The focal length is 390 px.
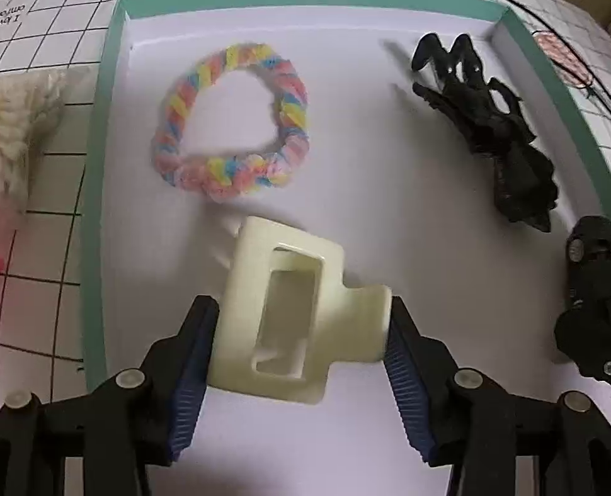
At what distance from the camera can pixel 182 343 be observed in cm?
9.3

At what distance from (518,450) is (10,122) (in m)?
0.198

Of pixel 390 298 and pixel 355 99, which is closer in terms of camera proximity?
pixel 390 298

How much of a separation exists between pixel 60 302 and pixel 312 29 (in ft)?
0.589

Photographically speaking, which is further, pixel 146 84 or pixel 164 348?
pixel 146 84

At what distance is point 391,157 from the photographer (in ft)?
0.535

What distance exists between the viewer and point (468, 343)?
0.463 feet

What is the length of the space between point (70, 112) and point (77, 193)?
4.7 cm

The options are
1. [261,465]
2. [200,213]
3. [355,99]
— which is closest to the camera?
[261,465]

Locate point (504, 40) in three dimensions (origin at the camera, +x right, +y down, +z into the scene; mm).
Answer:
(129, -128, 196)

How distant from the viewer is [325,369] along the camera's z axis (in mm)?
106

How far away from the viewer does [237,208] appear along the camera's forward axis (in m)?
0.146

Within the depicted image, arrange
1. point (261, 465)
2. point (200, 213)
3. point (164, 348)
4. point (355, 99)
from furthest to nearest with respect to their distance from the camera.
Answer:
point (355, 99), point (200, 213), point (261, 465), point (164, 348)

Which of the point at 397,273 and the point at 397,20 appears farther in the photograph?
the point at 397,20

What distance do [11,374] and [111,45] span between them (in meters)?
0.145

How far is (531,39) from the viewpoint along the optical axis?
176mm

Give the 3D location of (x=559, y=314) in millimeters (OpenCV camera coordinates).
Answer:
(118, 34, 151)

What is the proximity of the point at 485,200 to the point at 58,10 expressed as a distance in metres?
0.275

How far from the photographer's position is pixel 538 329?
5.78 inches

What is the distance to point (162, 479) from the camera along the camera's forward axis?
11.1cm

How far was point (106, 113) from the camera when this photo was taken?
0.130m

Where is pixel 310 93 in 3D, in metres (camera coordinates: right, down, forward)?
(0.002, -0.071, 0.169)

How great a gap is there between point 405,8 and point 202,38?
4.55 inches
